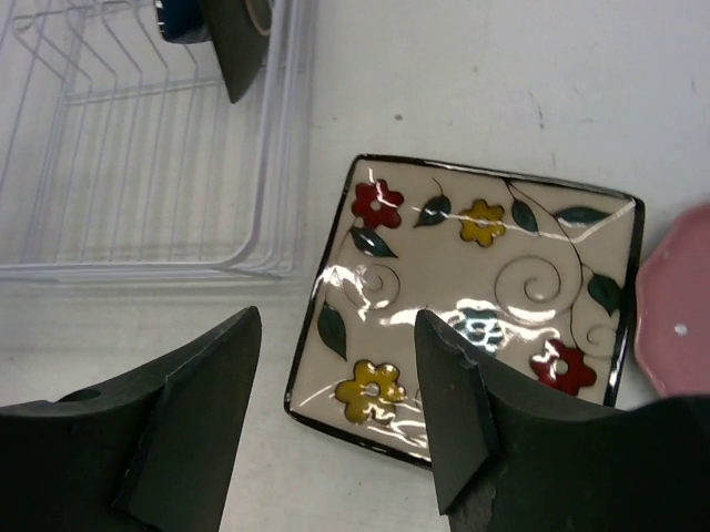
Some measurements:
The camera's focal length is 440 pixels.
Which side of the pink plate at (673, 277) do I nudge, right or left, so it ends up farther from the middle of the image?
Left
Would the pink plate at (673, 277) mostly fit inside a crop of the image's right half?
Yes
